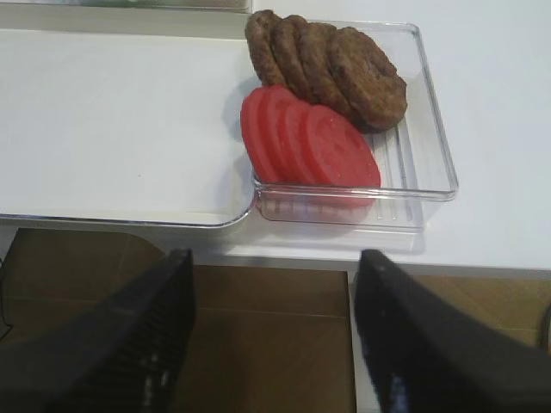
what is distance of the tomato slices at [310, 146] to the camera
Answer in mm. 272mm
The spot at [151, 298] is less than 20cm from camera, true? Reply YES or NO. YES
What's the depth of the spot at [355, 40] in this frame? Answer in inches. 13.2in
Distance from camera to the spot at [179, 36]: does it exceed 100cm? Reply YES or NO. NO
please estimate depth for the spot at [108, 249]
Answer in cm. 116.8cm
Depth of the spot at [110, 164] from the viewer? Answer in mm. 324mm
